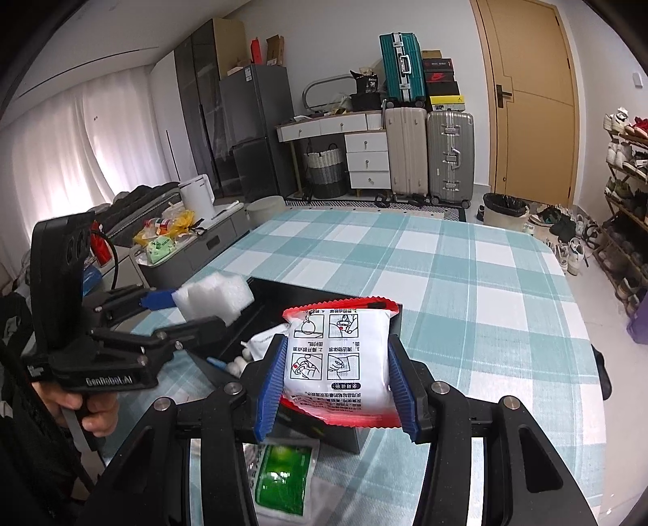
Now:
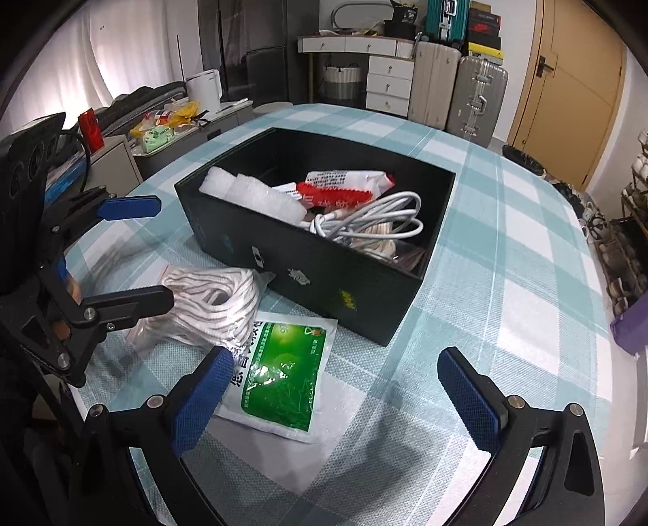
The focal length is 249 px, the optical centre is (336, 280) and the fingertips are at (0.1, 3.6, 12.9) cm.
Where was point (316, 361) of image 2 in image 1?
[305, 470]
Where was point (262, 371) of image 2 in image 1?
[267, 478]
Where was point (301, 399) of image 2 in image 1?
[295, 495]
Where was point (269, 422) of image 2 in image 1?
[275, 510]
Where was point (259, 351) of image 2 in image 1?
[263, 465]
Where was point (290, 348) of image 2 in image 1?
[286, 462]
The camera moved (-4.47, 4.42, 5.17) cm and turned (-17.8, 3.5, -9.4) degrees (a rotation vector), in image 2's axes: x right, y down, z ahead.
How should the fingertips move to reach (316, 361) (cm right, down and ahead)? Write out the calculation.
Same point in image 1: (305, 470)
Lens distortion: too large to triangulate
Depth by eye ~ 14.2 cm
Right of the camera ~ -1.1 cm
Down from the camera ~ 4.8 cm
From the fingertips = (right, down, depth) - fingertips = (-1.1, 4.8, 14.2) - (0.1, 3.6, 12.9) = (-1.2, 1.2, 1.3) cm
Between the fingers? maybe
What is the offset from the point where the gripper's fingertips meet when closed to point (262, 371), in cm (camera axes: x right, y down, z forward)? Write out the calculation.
Same point in image 1: (267, 478)
Lens distortion: too large to triangulate
Depth by eye ~ 12.9 cm
Right of the camera ~ -4.1 cm
Down from the camera ~ 5.1 cm
From the fingertips = (right, down, depth) - fingertips = (-4.1, 5.1, 12.9) - (0.1, 3.6, 12.9) = (-4.2, 1.5, 0.0) cm
Between the fingers? maybe
